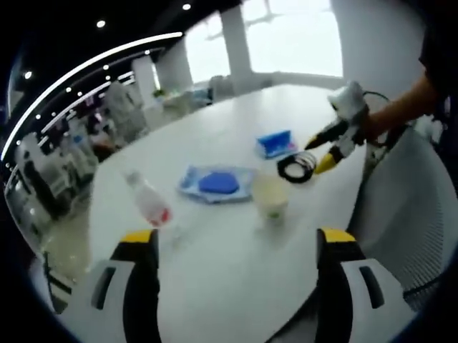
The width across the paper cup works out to 0.06 metres.
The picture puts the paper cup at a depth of 0.27 metres.
